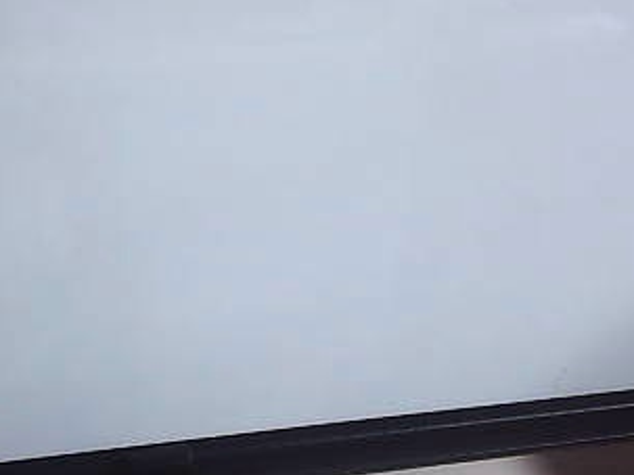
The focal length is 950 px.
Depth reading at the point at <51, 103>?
From the lens, the point at <51, 103> is about 37.5 cm away.
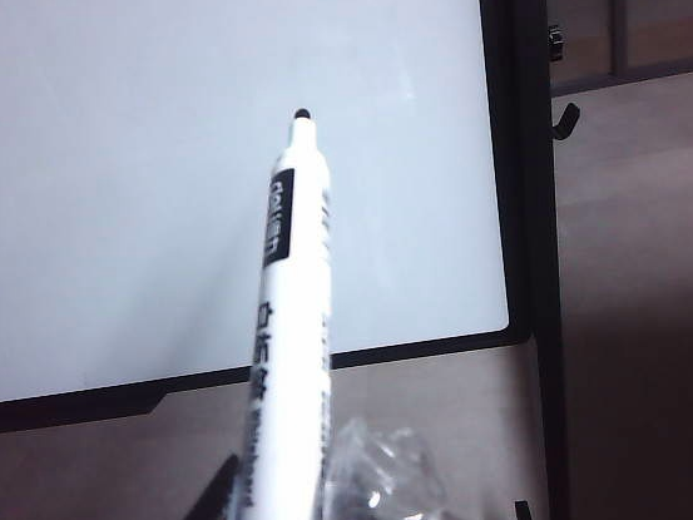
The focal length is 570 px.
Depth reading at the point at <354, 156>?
From the lens, the point at <354, 156> is about 40.5 cm away.
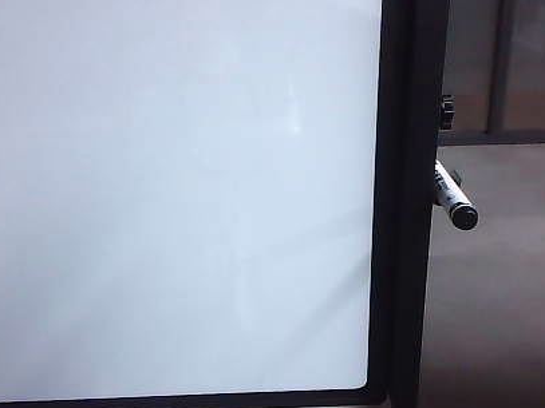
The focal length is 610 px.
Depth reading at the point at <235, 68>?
From the lens, the point at <235, 68> is about 38.7 cm away.
